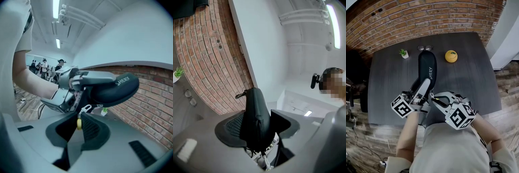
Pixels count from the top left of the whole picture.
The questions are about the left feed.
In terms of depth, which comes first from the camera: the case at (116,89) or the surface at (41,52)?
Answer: The case at (116,89)
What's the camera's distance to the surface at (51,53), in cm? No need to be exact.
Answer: Approximately 332cm
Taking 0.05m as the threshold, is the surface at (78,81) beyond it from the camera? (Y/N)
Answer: Y
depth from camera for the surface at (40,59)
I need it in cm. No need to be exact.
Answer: Approximately 309cm
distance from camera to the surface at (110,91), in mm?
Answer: Approximately 104mm
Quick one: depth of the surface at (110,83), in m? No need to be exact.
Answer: Approximately 0.11m
